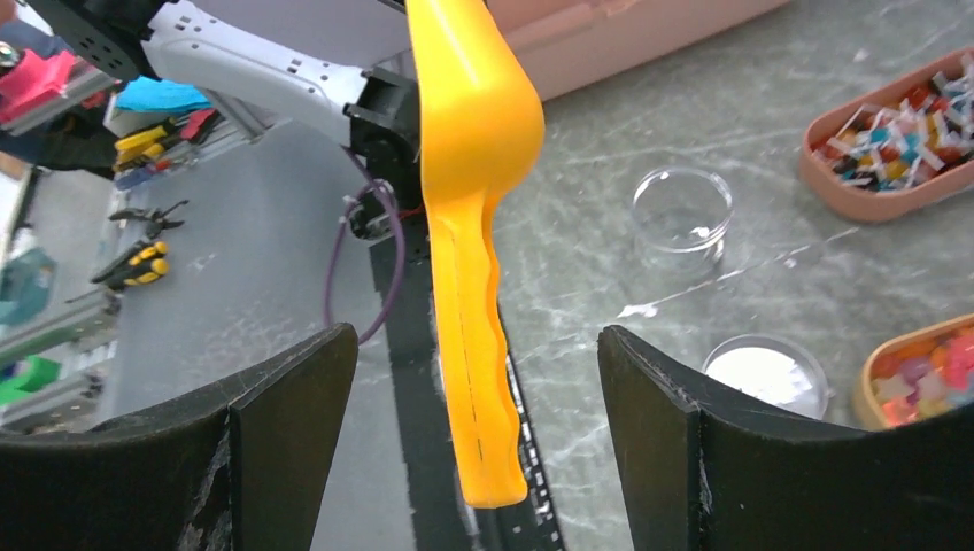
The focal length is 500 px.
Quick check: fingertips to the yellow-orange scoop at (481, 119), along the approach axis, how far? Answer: Around 2.8 in to go.
